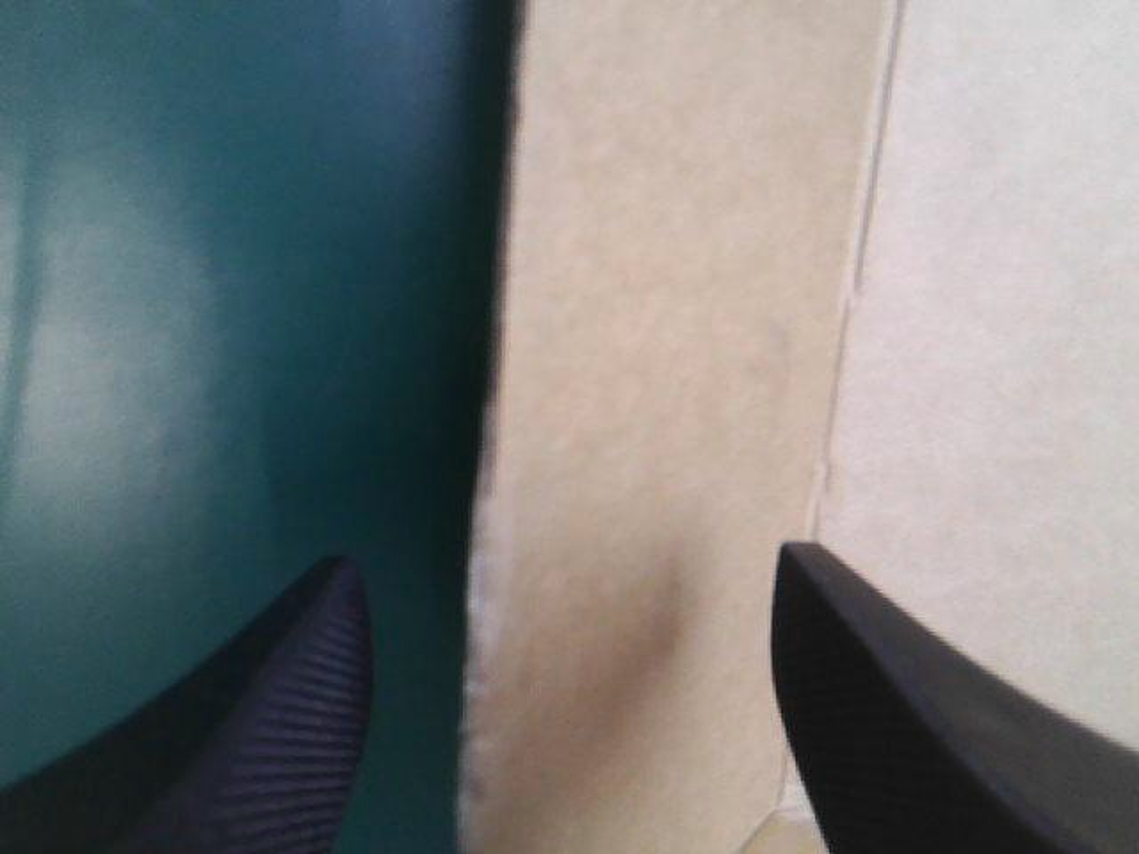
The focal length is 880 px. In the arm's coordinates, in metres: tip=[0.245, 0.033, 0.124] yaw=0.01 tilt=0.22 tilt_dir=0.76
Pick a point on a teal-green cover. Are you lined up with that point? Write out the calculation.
Teal-green cover: at (214, 269)
Spot straight below the gripper: (524, 485)
Error right in the picture ≈ -0.053 m
Error up in the picture ≈ 0.045 m
Picture right, in the arm's axes = (cos(yaw), sin(yaw)) = (cos(0.01), sin(0.01)) = (1.000, 0.010)
Picture up, in the arm's axes = (-sin(yaw), cos(yaw)) = (-0.010, 1.000)
Move = error right × picture right + error up × picture up = -0.053 × (1.000, 0.010) + 0.045 × (-0.010, 1.000) = (-0.053, 0.044) m
Target = tip + move = (0.245, 0.033) + (-0.053, 0.044) = (0.192, 0.077) m
Length of the move = √((-0.053)² + 0.044²) = 0.069 m
Lined up (within 0.02 m)? 0.069 ≥ 0.02, so no
